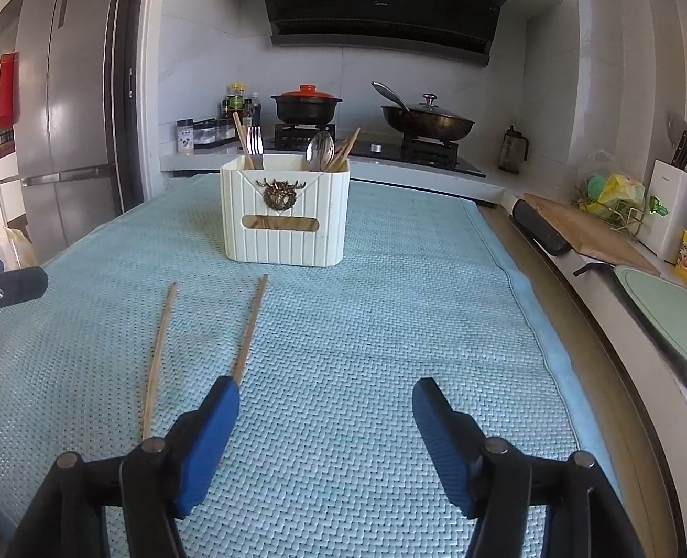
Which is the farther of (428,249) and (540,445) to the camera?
(428,249)

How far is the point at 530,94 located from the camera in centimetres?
96.5

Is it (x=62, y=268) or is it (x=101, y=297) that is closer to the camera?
(x=101, y=297)

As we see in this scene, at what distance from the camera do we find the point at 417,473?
18.2cm

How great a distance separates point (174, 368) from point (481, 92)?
1409 mm

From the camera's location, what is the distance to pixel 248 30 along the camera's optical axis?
107.2 centimetres

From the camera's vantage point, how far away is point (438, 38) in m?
0.938

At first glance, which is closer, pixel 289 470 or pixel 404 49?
pixel 289 470

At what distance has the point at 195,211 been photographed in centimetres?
56.8

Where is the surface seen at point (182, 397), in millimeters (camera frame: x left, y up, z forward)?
(123, -90, 213)

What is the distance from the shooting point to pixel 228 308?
317 mm

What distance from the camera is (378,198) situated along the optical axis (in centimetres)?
70.5

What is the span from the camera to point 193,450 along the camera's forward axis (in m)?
0.068

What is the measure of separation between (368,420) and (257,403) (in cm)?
8.4

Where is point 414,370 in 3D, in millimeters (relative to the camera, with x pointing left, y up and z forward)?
(-63, -79, 267)

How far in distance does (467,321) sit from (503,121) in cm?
119.9

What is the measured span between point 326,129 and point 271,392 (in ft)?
3.319
